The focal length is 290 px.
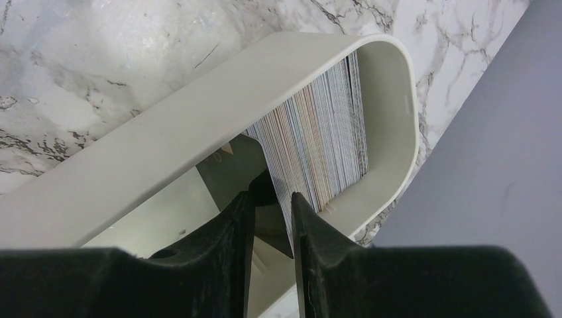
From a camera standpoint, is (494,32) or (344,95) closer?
(344,95)

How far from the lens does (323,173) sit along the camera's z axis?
6.42 inches

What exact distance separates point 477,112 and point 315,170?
0.302 metres

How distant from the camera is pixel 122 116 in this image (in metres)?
0.150

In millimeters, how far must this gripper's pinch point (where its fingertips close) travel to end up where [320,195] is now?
35

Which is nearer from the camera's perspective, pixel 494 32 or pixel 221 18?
pixel 221 18

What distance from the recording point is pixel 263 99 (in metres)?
0.105

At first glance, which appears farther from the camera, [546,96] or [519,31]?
[519,31]

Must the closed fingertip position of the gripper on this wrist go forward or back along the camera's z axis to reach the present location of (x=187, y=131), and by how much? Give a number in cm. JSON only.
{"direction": "back", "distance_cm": 3.9}

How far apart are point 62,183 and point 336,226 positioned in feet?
0.449

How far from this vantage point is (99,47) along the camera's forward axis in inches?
5.23

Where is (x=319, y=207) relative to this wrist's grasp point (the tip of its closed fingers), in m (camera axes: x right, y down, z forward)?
(0.027, 0.009, 0.024)

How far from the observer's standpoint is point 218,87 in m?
0.134

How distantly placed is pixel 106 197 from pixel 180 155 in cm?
2.9

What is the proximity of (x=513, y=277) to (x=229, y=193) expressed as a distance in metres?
0.153

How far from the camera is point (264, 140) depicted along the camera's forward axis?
131mm

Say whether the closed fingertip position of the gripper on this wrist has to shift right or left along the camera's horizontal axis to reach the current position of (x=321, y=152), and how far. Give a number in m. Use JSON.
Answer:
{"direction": "right", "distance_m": 0.026}

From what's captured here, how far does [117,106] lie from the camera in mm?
147

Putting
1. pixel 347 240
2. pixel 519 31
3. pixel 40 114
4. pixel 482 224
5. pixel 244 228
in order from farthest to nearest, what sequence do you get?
pixel 519 31 → pixel 482 224 → pixel 40 114 → pixel 244 228 → pixel 347 240

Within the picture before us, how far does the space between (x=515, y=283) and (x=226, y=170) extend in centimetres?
14.3

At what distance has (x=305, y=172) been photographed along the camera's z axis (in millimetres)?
154

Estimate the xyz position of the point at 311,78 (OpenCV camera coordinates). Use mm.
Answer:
(11, -31, 107)

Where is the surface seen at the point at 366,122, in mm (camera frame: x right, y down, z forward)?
(50, -22, 170)

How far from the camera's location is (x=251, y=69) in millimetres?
136

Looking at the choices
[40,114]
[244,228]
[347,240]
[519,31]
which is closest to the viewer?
[347,240]

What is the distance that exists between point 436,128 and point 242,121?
29.3cm

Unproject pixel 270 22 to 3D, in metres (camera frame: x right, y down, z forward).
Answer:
(-0.007, -0.084, 0.173)
